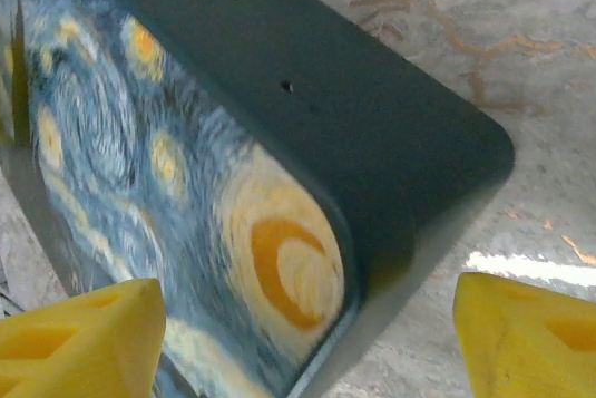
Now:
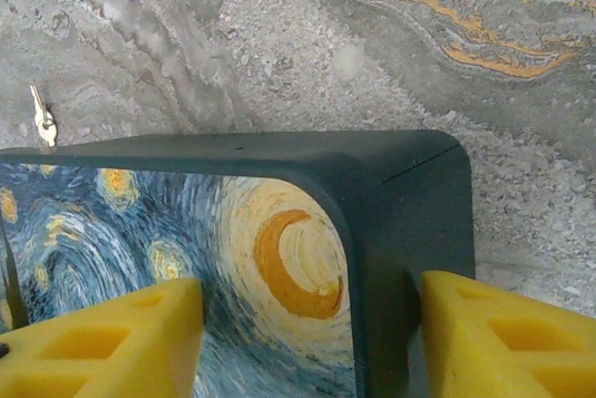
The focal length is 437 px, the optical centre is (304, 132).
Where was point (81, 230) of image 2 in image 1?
moved
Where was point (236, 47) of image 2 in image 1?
out of view
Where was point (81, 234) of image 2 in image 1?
moved
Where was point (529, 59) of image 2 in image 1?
out of view
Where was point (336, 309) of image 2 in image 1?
moved
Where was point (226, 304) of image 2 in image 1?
moved
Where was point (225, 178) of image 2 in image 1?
moved
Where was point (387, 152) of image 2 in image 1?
moved
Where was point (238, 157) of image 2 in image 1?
moved
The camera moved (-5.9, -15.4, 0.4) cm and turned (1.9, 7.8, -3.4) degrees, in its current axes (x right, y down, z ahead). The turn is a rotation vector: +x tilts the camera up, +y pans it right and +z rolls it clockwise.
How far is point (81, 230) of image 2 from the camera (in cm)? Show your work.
In image 1: it moved, so can't triangulate
Depth: about 11.8 cm
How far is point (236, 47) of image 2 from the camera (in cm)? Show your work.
In image 1: out of view, so can't triangulate
Depth: about 17.9 cm
